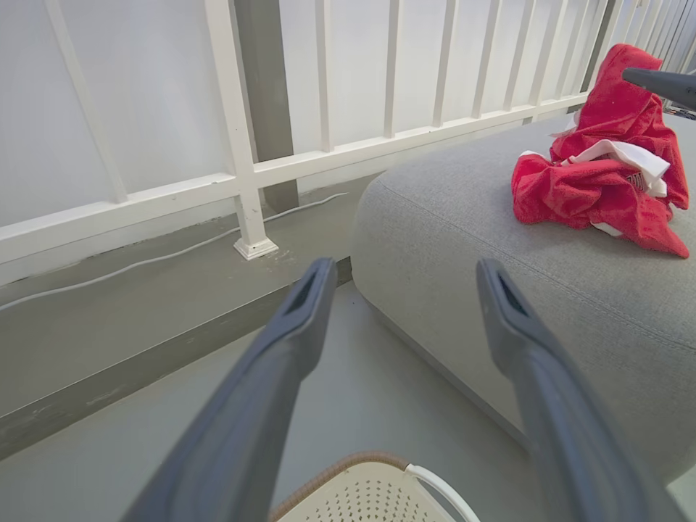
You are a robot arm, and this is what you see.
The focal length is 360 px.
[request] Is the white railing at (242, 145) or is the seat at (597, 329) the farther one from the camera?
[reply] The white railing.
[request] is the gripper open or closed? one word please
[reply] open
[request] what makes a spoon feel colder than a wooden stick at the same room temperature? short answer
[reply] metal conducts heat away faster
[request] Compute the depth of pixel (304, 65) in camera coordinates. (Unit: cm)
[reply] 86.4 centimeters from the camera.
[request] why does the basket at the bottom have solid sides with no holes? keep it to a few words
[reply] it actually has lots of small holes
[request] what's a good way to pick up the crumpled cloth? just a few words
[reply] pinch a raised fold and lift
